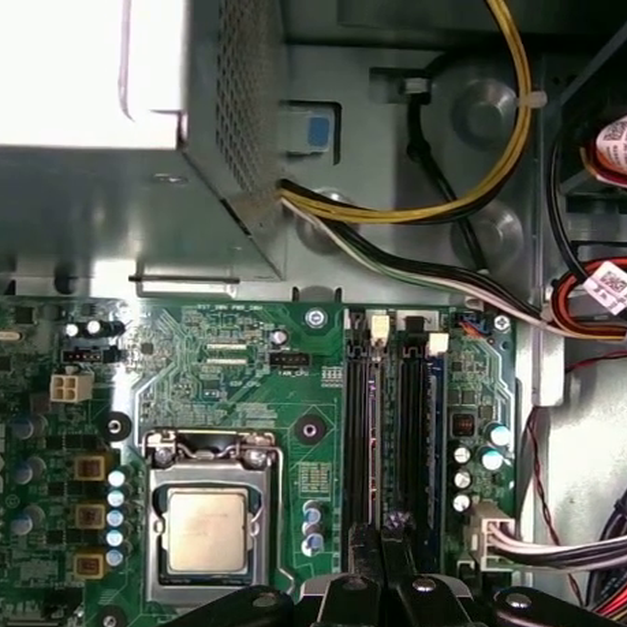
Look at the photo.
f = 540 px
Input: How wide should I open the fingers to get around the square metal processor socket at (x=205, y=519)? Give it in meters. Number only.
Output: 0.030
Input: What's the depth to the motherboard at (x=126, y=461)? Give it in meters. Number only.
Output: 0.206
